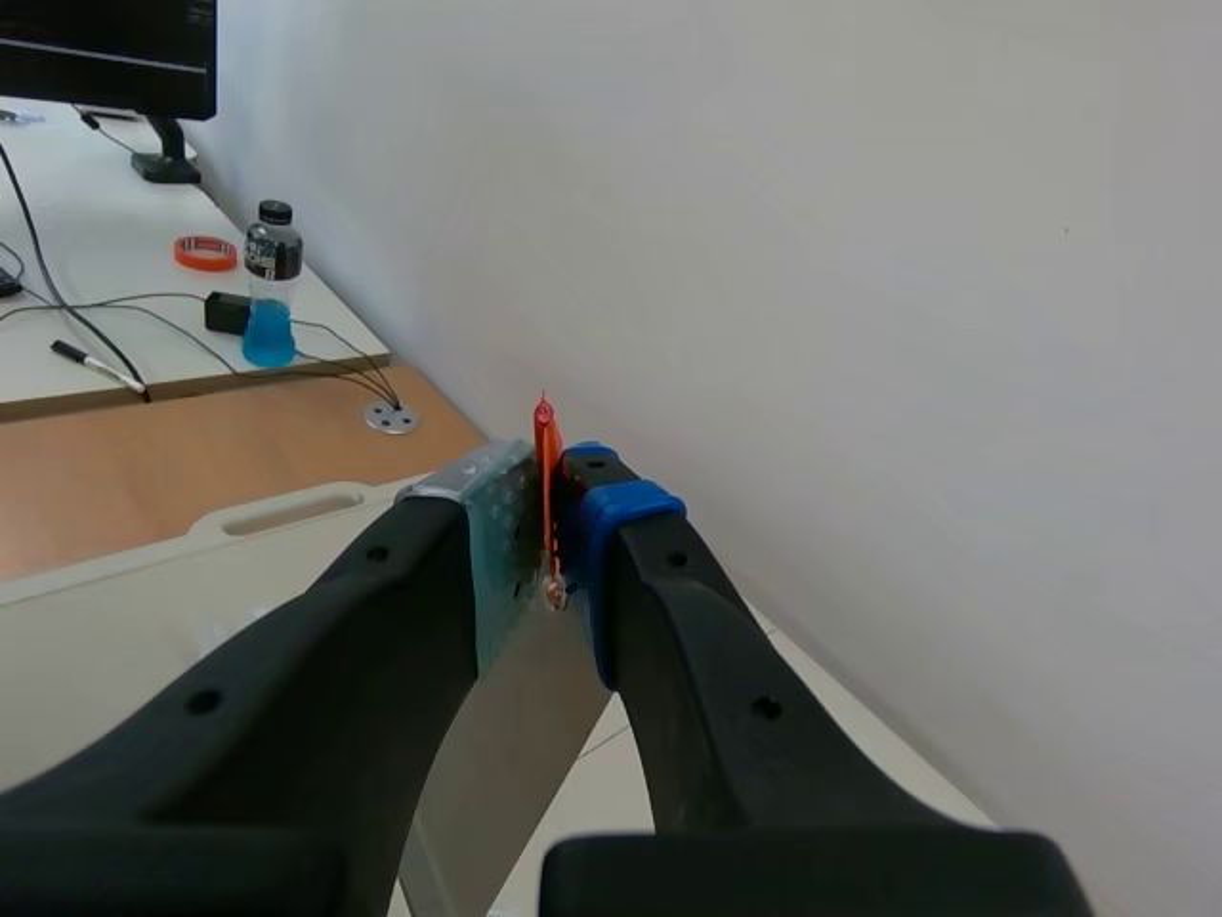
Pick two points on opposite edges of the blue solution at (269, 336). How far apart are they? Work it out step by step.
Actual size: about 9.2 cm
Endpoints: (269, 300), (269, 367)
Size in the image = 367 - 300 = 67 px
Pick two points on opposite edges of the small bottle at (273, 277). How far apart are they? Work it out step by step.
Actual size: about 22.8 cm
Endpoints: (271, 367), (275, 201)
Size in the image = sqrt((275 - 271)^2 + (367 - 201)^2) = 166 px
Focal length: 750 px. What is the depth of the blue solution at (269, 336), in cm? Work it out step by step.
Depth = focal length * actual size / size in the image = 750 * 9.2 / 67 = 103.0 cm
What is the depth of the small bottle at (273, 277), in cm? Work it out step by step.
Depth = focal length * actual size / size in the image = 750 * 22.8 / 166 = 103.0 cm
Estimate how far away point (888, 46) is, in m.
0.58
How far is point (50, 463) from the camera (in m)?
0.79
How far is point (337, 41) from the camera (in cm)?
111.0
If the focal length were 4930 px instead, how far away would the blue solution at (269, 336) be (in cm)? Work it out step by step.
Depth = focal length * actual size / size in the image = 4930 * 9.2 / 67 = 677.0 cm
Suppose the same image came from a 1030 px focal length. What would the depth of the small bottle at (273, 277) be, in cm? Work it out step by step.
Depth = focal length * actual size / size in the image = 1030 * 22.8 / 166 = 141.5 cm
